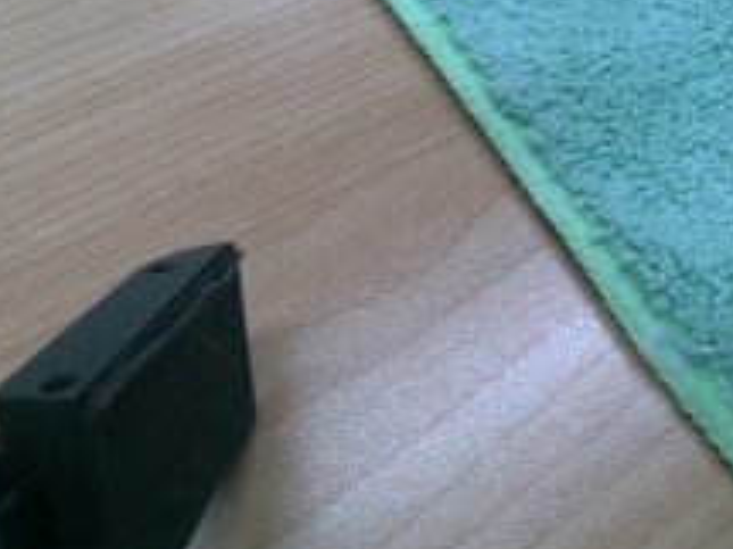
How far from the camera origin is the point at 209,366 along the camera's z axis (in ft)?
0.271

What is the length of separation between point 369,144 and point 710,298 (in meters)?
0.059

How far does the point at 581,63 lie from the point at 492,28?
0.017 meters

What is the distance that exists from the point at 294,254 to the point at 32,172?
4.6 cm

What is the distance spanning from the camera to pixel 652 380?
99 mm

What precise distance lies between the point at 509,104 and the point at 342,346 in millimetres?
50

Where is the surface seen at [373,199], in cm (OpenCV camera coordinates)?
(0.2, -1.2, 11.8)

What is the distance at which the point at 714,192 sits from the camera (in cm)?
11.1

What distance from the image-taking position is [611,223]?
11.1cm

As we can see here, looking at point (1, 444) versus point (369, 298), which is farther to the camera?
point (369, 298)

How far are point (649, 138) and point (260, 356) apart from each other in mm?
70

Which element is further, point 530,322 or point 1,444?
point 530,322

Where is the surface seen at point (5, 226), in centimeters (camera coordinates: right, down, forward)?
(-5.5, -0.7, 12.4)

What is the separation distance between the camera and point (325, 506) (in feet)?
0.320

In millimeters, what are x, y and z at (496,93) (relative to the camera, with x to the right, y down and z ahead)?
(22, -31, 125)

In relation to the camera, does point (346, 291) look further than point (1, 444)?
Yes

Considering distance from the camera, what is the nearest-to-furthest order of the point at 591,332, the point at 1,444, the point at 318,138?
the point at 1,444 < the point at 591,332 < the point at 318,138

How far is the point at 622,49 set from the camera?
12.6 cm

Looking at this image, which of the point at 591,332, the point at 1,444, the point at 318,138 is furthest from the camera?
the point at 318,138

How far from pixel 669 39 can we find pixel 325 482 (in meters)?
0.095

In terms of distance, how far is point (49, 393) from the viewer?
0.067 meters

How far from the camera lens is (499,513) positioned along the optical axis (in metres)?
0.094

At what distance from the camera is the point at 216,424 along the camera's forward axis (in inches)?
3.31
